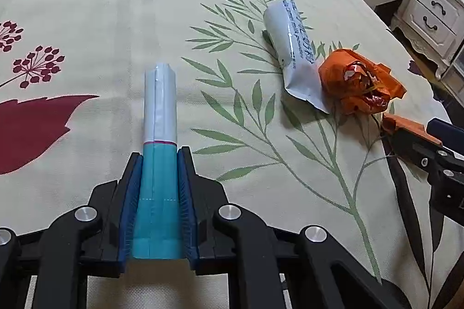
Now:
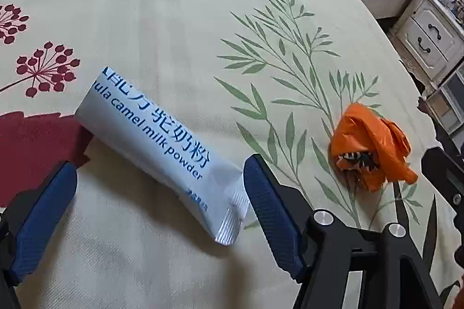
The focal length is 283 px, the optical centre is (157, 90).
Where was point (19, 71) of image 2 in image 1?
[14, 70]
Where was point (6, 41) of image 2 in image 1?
[5, 49]
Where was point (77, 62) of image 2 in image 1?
[62, 58]
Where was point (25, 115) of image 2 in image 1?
[19, 102]
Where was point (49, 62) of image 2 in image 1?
[39, 61]
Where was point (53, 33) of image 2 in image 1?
[43, 39]
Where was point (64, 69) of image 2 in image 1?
[51, 64]
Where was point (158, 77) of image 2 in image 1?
[130, 62]
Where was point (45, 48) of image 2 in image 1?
[36, 51]
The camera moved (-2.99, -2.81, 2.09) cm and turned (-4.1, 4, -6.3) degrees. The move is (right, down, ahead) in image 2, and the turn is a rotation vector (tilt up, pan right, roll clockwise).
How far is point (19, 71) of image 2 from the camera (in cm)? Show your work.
Match in image 1: (14, 70)
Lens distortion: too large to triangulate
Depth by eye ≈ 15.8 cm
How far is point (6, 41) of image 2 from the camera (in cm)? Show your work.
Match in image 1: (5, 49)
Lens distortion: too large to triangulate
Depth by eye ≈ 17.1 cm
